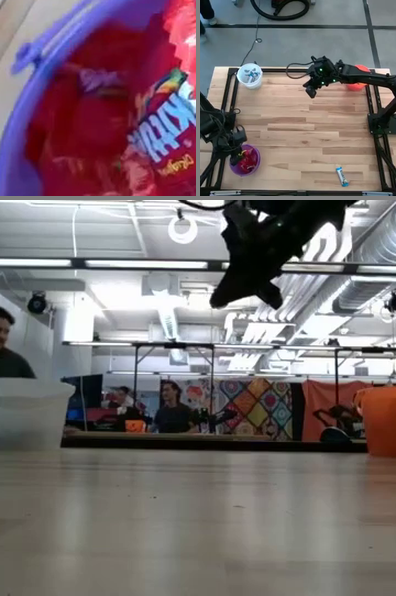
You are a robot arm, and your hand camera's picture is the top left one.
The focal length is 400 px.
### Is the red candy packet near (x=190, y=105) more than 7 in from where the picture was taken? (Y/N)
N

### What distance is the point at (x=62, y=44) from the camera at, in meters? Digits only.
0.107

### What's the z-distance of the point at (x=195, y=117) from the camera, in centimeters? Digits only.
10.7

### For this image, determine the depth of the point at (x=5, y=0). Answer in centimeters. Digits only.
21.0

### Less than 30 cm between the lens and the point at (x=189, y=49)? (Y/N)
Y

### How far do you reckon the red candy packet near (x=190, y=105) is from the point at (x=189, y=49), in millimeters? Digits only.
16

